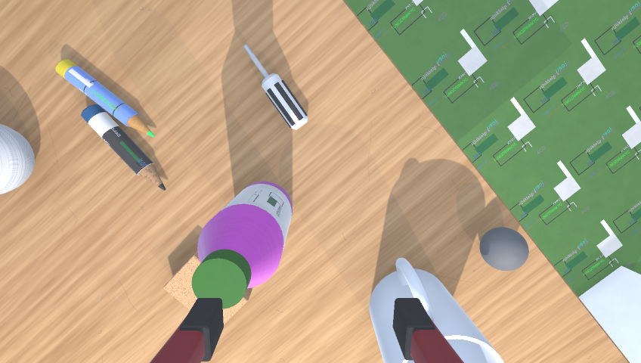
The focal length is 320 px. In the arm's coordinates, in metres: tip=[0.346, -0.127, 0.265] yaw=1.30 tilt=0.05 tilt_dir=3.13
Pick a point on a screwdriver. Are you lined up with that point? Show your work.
Screwdriver: at (280, 96)
Spot straight below the gripper: (312, 197)
Error right in the picture ≈ -0.030 m
Error up in the picture ≈ 0.098 m
Picture right, in the arm's axes = (cos(yaw), sin(yaw)) = (cos(1.30), sin(1.30)) = (0.267, 0.964)
Picture up, in the arm's axes = (-sin(yaw), cos(yaw)) = (-0.964, 0.267)
Move = error right × picture right + error up × picture up = -0.030 × (0.267, 0.964) + 0.098 × (-0.964, 0.267) = (-0.102, -0.003) m
New position = tip + move = (0.346, -0.127) + (-0.102, -0.003) = (0.244, -0.130) m
Length of the move = √((-0.102)² + (-0.003)²) = 0.102 m
Lined up (within 0.02 m)? 0.102 ≥ 0.02, so no
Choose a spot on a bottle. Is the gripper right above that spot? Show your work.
Bottle: at (243, 243)
Spot straight below the gripper: (312, 197)
Error right in the picture ≈ -0.042 m
Error up in the picture ≈ 0.002 m
Picture right, in the arm's axes = (cos(yaw), sin(yaw)) = (cos(1.30), sin(1.30)) = (0.267, 0.964)
Picture up, in the arm's axes = (-sin(yaw), cos(yaw)) = (-0.964, 0.267)
Move = error right × picture right + error up × picture up = -0.042 × (0.267, 0.964) + 0.002 × (-0.964, 0.267) = (-0.013, -0.040) m
New position = tip + move = (0.346, -0.127) + (-0.013, -0.040) = (0.333, -0.167) m
Length of the move = √((-0.013)² + (-0.040)²) = 0.042 m
Lined up (within 0.02 m)? 0.042 ≥ 0.02, so no
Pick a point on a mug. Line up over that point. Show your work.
Mug: at (441, 315)
Spot straight below the gripper: (312, 197)
Error right in the picture ≈ 0.105 m
Error up in the picture ≈ -0.077 m
Picture right, in the arm's axes = (cos(yaw), sin(yaw)) = (cos(1.30), sin(1.30)) = (0.267, 0.964)
Picture up, in the arm's axes = (-sin(yaw), cos(yaw)) = (-0.964, 0.267)
Move = error right × picture right + error up × picture up = 0.105 × (0.267, 0.964) + (-0.077) × (-0.964, 0.267) = (0.102, 0.081) m
New position = tip + move = (0.346, -0.127) + (0.102, 0.081) = (0.448, -0.046) m
Length of the move = √(0.102² + 0.081²) = 0.130 m
Lined up before the move (within 0.02 m)? 0.130 ≥ 0.02, so no
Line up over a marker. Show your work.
Marker: at (121, 144)
Spot straight below the gripper: (312, 197)
Error right in the picture ≈ -0.180 m
Error up in the picture ≈ 0.053 m
Picture right, in the arm's axes = (cos(yaw), sin(yaw)) = (cos(1.30), sin(1.30)) = (0.267, 0.964)
Picture up, in the arm's axes = (-sin(yaw), cos(yaw)) = (-0.964, 0.267)
Move = error right × picture right + error up × picture up = -0.180 × (0.267, 0.964) + 0.053 × (-0.964, 0.267) = (-0.099, -0.159) m
New position = tip + move = (0.346, -0.127) + (-0.099, -0.159) = (0.247, -0.286) m
Length of the move = √((-0.099)² + (-0.159)²) = 0.187 m
Lined up before the move (within 0.02 m)? 0.187 ≥ 0.02, so no
